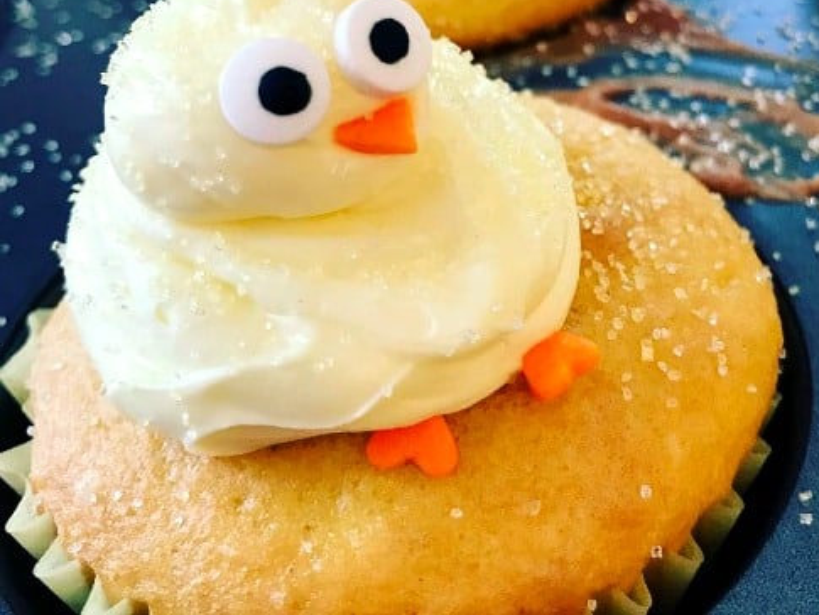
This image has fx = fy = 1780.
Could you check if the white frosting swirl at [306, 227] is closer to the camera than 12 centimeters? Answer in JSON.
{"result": false}

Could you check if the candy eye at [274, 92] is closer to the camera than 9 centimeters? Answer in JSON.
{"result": false}

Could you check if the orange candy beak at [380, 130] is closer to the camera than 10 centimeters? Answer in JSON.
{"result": false}

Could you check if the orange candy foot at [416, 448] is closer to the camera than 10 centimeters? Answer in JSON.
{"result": false}

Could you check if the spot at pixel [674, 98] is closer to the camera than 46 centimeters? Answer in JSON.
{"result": true}

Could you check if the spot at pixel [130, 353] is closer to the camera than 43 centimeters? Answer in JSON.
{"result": true}

